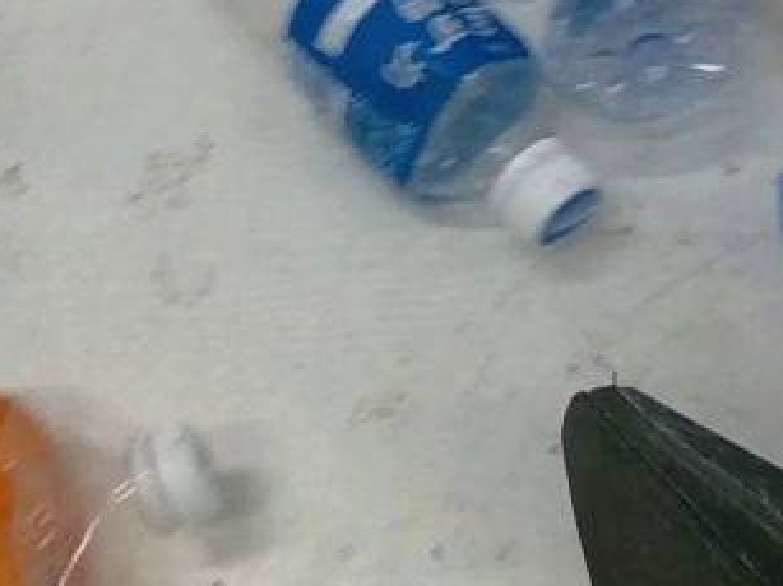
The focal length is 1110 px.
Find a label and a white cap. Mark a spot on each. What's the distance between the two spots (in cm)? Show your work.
Label: at (391, 26), depth ≈ 35.4 cm
White cap: at (541, 197), depth ≈ 33.8 cm
Offset across the image ≈ 7.1 cm
Depth offset = 35.4 - 33.8 = 1.6 cm
Distance = √(offset across the image² + depth offset²) = √(7.1² + 1.6²) = 7.3 cm
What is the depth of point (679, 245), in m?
0.365
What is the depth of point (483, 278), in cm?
37.7
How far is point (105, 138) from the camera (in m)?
0.441
